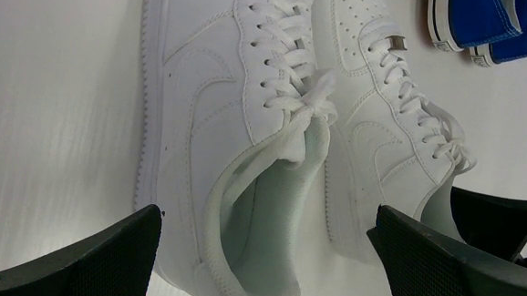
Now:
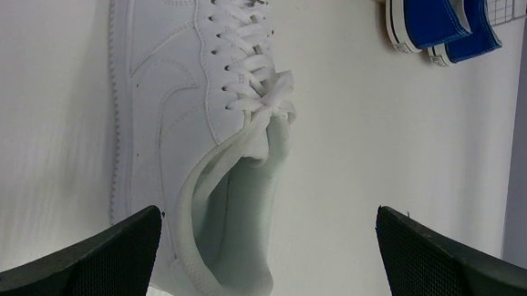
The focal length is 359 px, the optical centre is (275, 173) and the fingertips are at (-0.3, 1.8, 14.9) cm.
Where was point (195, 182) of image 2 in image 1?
[226, 182]
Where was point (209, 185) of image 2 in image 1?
[240, 186]
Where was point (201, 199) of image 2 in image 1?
[230, 200]
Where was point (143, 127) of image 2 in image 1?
[174, 119]
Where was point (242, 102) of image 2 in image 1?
[282, 100]
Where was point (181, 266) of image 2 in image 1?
[206, 271]
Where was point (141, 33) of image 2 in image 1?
[177, 19]
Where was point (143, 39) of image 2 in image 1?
[179, 26]
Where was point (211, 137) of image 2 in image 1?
[246, 136]
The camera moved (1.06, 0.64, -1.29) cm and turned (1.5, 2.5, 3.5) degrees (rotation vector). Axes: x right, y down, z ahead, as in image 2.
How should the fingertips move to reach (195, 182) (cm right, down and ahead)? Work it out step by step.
Same point in image 1: (226, 182)
Lens distortion: small
With the camera's turn undone = (226, 182) rotated by (-1.5, -2.5, -3.5) degrees = (211, 195)
Parallax in x = 211 - 195 = 16 px
Pixels from centre = 211 - 275 = -64 px
Depth = (focal length * move right - pixels from centre * move ahead) / parallax = (359 * 1.06 - (-64) * (-1.29)) / 16 = (380.54 - 82.56) / 16 = 297.98 / 16 = 18.6 cm
Right of the camera = (x - centre x) * depth / focal length = (195 - 275) * 18.6 / 359 = -4.1 cm
Down from the camera = (y - centre y) * depth / focal length = (182 - 173) * 18.6 / 359 = 0.5 cm
From the fingertips = (right, down, depth) - fingertips = (-4.1, 0.5, 18.6) - (-0.3, 1.8, 14.9) = (-3.8, -1.3, 3.7) cm
If I closed now, would that point be between the fingertips? no
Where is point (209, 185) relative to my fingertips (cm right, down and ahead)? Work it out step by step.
Same point in image 1: (240, 186)
Lens distortion: small
With the camera's turn undone = (240, 186) rotated by (-1.5, -2.5, -3.5) degrees = (225, 198)
Parallax in x = 225 - 209 = 16 px
Pixels from centre = 225 - 275 = -50 px
Depth = (focal length * move right - pixels from centre * move ahead) / parallax = (359 * 1.06 - (-50) * (-1.29)) / 16 = (380.54 - 64.5) / 16 = 316.04 / 16 = 19.8 cm
Right of the camera = (x - centre x) * depth / focal length = (209 - 275) * 19.8 / 359 = -3.6 cm
Down from the camera = (y - centre y) * depth / focal length = (185 - 173) * 19.8 / 359 = 0.7 cm
From the fingertips = (right, down, depth) - fingertips = (-3.6, 0.7, 19.8) - (-0.3, 1.8, 14.9) = (-3.3, -1.1, 4.9) cm
If I closed now, would that point be between the fingertips? no
